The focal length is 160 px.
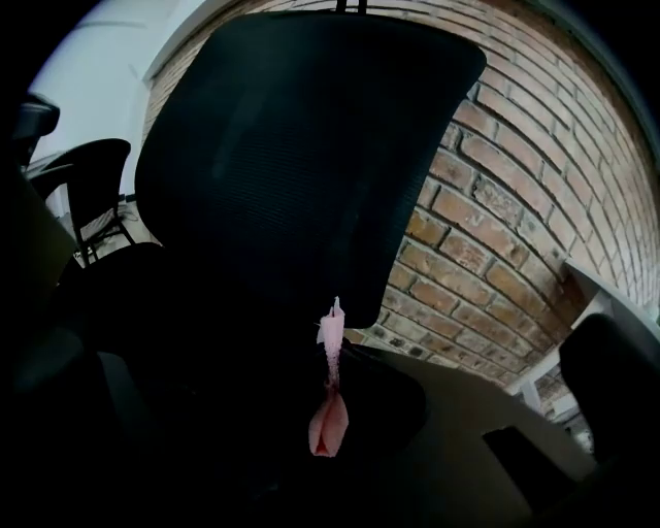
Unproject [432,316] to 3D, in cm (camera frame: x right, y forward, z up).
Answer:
(24.9, 34.3, -13.0)

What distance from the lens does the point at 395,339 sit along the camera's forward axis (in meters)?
0.413

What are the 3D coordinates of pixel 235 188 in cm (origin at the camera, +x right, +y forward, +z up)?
(-12.7, 17.2, 9.9)

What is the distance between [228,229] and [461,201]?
0.402m

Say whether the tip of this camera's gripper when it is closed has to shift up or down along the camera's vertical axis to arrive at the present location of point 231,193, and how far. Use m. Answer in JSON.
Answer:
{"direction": "up", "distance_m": 0.147}

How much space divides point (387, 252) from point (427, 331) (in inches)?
13.52

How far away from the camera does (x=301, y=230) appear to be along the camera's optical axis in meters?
0.173

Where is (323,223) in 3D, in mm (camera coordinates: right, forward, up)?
(-11, 166, 45)

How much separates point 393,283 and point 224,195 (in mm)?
366

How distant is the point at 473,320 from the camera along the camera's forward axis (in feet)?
0.986

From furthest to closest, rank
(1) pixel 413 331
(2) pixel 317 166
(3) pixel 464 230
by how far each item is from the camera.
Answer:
(1) pixel 413 331 > (3) pixel 464 230 > (2) pixel 317 166

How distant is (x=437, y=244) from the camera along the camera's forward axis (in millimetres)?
286

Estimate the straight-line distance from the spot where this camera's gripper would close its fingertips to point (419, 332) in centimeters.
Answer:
38.4

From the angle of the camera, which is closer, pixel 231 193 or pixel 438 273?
pixel 231 193

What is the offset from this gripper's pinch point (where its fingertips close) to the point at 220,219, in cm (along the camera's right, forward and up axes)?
(-15.3, 8.1, 11.7)

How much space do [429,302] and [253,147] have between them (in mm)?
446

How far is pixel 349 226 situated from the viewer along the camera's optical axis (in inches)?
6.34

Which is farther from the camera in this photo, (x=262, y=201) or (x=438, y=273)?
(x=438, y=273)

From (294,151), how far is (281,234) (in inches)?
3.90

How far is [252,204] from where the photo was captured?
175 mm

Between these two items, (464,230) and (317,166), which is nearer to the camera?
(317,166)

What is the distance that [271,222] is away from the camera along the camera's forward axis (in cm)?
17.8

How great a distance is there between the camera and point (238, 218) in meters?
0.183

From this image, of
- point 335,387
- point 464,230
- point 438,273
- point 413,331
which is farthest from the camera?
point 413,331

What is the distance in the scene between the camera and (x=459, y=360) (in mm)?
352

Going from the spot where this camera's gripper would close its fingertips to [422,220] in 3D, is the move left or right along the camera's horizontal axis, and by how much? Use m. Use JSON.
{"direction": "right", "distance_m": 0.184}
